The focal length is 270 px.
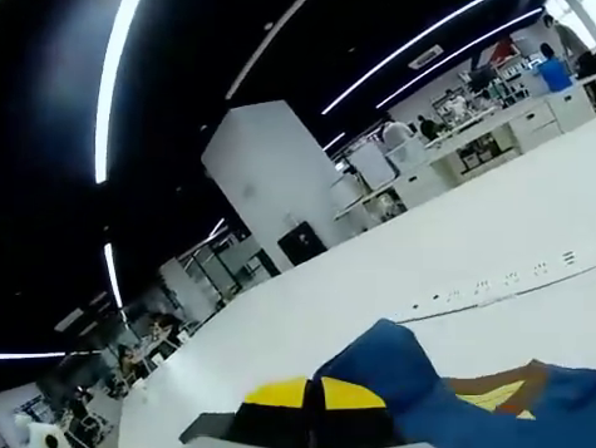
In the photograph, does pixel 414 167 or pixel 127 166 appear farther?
pixel 127 166

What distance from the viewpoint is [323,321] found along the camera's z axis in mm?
515

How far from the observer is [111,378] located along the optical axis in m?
3.829

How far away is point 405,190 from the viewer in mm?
2057

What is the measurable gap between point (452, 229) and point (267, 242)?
281.9cm

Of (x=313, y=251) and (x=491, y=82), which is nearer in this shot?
(x=313, y=251)

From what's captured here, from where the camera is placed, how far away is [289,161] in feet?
9.994

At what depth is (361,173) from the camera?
2.332m

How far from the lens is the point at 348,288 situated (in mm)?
605

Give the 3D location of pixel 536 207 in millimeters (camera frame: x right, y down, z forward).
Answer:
(407, -44, 318)

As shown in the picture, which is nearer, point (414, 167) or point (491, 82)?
point (414, 167)

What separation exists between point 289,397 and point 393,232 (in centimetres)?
77.2

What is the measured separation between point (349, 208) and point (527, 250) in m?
2.238

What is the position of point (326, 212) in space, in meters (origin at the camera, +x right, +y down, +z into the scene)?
(0.324, -0.128, 2.965)

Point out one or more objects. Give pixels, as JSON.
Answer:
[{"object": "blue sleeve", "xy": [390, 357]}]

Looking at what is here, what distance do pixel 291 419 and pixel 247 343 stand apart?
2.315 feet

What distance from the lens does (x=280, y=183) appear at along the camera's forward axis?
2865mm

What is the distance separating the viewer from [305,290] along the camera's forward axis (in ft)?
2.719
